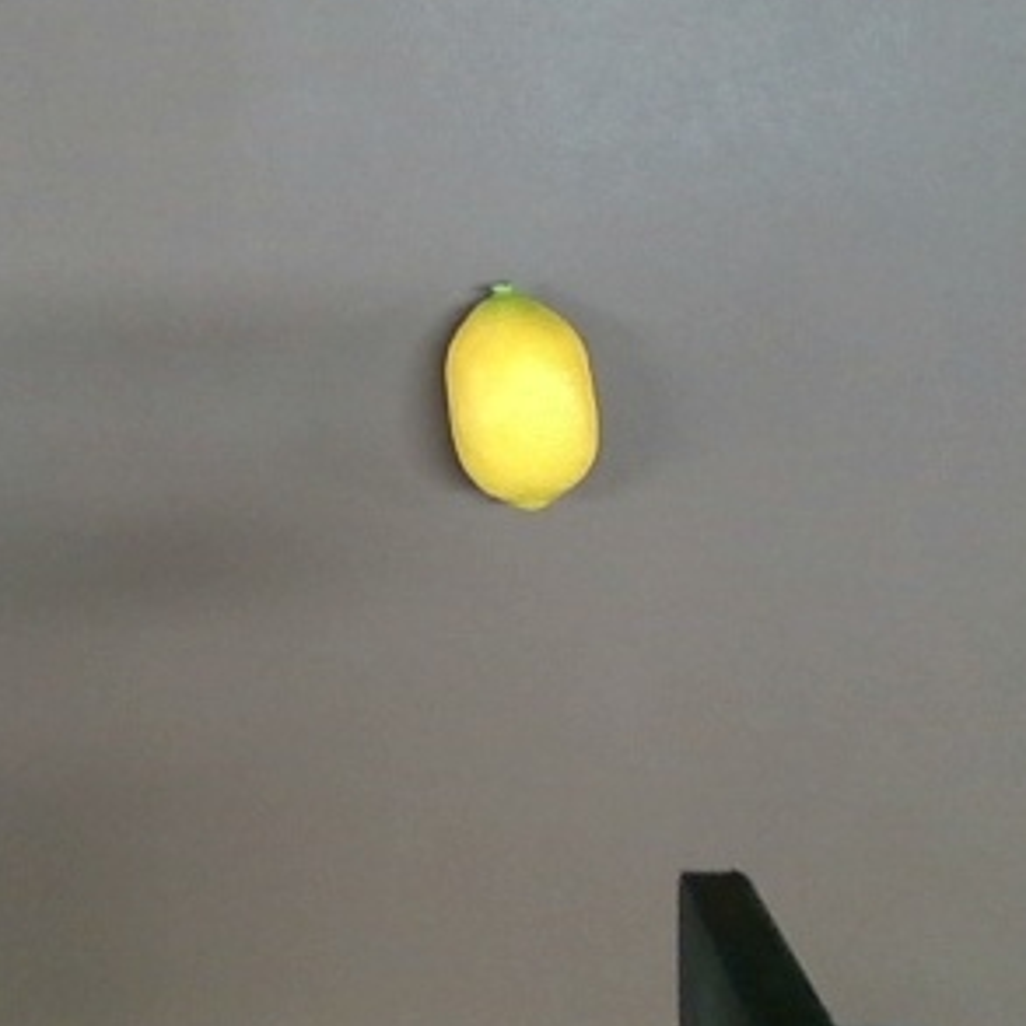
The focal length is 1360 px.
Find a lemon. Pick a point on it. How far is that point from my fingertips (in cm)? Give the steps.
Where the fingertips would meet: pixel (283, 894), depth ≈ 16.4 cm
Lemon: pixel (516, 369), depth ≈ 54.0 cm
Ahead = object depth − fingertip depth = 54.0 − 16.4 = 37.6 cm
Right of the fingertips ≈ 6.8 cm
Down from the fingertips ≈ -7.2 cm
Distance = √(ahead² + right² + down²) = √(37.6² + 6.8² + (-7.2)²) = 38.9 cm
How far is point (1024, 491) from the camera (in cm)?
58.4
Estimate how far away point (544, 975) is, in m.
0.636
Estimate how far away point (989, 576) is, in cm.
59.1
